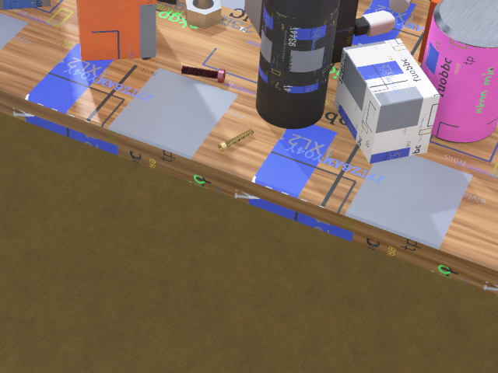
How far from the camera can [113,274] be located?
188.9cm

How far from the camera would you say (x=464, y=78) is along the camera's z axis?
0.904 meters

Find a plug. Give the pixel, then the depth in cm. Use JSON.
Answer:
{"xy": [374, 24], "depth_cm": 104.6}

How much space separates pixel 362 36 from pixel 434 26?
0.525 feet

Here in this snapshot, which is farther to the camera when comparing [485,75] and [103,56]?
[103,56]

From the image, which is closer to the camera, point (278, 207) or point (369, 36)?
point (278, 207)

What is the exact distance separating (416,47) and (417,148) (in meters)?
0.152

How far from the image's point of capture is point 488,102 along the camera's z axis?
92.4 centimetres

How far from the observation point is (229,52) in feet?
3.368

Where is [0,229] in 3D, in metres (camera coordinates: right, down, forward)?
(-0.432, 0.075, 1.946)

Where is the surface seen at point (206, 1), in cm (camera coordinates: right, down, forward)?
(-4.0, -17.5, 106.1)

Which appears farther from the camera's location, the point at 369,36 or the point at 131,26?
the point at 369,36

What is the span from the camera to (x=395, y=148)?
92.8 centimetres

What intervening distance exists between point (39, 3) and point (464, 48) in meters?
0.410

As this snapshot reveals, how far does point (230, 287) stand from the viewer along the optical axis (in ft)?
6.187

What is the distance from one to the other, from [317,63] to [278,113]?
60 millimetres

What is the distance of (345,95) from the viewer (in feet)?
3.121

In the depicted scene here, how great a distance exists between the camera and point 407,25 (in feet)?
3.525
